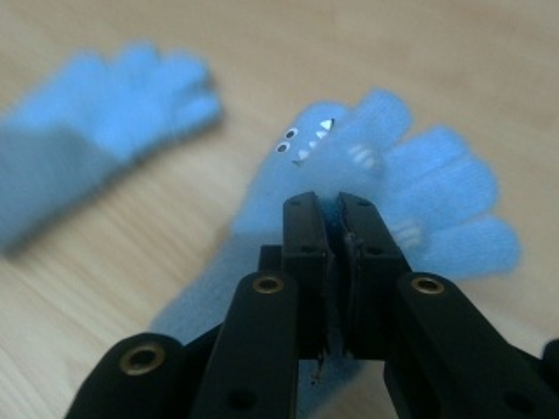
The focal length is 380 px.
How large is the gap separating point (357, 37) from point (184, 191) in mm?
138

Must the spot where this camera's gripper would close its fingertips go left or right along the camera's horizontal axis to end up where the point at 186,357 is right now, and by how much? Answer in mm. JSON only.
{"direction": "left", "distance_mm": 26}

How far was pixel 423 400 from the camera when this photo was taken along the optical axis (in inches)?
2.35

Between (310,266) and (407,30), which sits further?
(407,30)

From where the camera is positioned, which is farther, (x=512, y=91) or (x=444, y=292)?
(x=512, y=91)

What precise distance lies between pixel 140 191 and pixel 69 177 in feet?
0.094

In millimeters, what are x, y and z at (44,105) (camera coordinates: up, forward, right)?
(49, 181, -111)

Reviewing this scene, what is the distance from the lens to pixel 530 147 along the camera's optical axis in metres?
0.186

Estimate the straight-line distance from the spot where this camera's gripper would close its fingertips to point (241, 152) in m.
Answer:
0.083

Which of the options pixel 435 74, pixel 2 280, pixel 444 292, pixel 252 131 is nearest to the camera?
pixel 444 292

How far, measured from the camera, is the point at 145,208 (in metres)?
0.167

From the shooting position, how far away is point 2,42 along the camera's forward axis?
21.4 centimetres

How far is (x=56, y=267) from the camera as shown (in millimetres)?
154

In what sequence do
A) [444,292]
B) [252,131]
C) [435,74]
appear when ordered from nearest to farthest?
1. [444,292]
2. [252,131]
3. [435,74]

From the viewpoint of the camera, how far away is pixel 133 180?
0.570 ft

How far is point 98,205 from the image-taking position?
0.550 feet

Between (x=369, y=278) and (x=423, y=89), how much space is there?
6.36 inches

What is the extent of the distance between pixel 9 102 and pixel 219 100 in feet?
0.348

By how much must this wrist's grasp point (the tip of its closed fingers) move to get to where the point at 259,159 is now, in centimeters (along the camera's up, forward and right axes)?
(3.0, 6.8, -2.1)

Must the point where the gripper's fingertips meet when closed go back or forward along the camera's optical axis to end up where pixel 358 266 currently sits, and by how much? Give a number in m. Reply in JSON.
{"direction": "back", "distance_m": 0.036}

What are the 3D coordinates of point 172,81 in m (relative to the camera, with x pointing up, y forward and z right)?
(0.062, 0.185, -0.052)

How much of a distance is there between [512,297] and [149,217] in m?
0.154

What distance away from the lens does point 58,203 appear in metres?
0.157

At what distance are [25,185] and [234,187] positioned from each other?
84 mm

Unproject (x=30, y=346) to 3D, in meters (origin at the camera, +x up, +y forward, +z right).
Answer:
(-0.050, 0.140, -0.091)

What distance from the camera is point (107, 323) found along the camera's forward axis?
0.473 feet

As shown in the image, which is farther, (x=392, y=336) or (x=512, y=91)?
(x=512, y=91)
